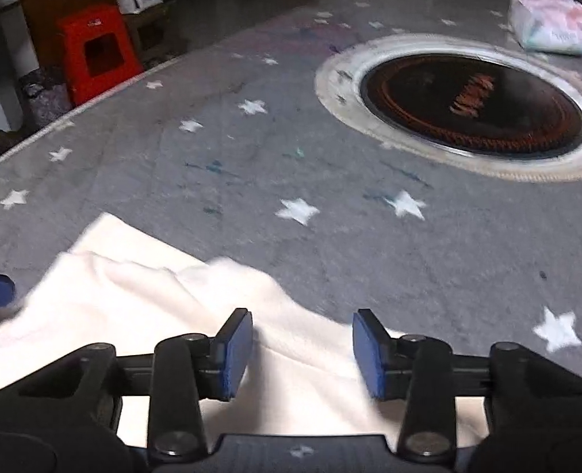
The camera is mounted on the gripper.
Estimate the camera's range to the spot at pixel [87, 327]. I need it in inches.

7.3

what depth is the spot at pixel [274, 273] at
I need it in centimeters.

22.8

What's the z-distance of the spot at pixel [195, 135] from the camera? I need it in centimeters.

34.1

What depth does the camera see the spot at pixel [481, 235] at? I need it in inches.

9.3

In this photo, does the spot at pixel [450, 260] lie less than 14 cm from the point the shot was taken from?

No.

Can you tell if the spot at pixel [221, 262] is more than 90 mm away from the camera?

Yes.

